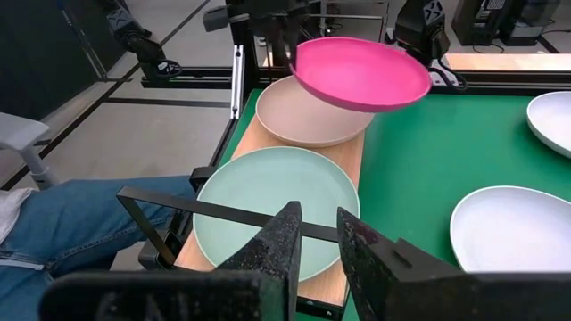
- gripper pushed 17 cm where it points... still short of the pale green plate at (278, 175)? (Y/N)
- Y
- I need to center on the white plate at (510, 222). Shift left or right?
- right
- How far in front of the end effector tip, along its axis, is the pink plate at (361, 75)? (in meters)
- ~0.358 m
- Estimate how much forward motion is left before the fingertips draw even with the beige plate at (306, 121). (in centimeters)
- ~39.4 cm
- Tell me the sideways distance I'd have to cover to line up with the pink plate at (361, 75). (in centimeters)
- right 10.1 cm
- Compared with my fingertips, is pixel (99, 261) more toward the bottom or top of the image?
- bottom
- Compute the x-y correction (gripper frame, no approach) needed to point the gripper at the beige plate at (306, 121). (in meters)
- right 0.021 m, down 0.052 m
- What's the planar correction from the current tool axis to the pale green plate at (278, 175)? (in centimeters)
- left 2.3 cm, down 10.2 cm
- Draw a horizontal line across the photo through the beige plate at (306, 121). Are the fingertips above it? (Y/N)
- N
